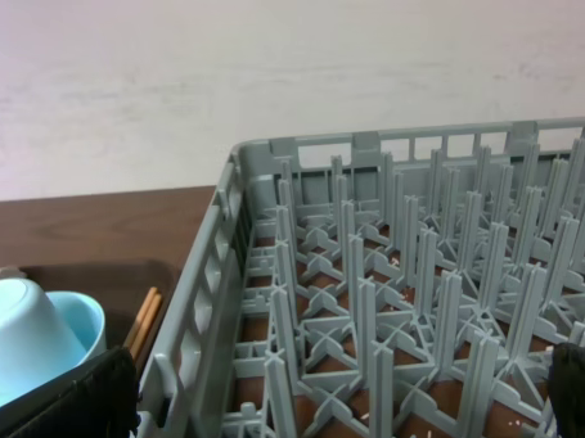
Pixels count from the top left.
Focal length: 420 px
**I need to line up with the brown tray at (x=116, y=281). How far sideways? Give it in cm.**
21.9 centimeters left

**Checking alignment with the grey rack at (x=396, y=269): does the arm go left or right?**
Right

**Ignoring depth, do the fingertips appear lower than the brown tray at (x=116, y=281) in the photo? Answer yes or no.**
Yes

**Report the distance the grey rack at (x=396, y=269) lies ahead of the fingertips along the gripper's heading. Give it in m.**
0.271 meters

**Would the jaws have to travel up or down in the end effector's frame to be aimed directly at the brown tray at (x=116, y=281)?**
Down

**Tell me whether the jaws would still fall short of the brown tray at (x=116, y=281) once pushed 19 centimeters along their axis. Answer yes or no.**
Yes

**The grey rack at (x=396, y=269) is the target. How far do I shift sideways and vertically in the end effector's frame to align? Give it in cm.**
5.7 centimeters right and 12.6 centimeters down

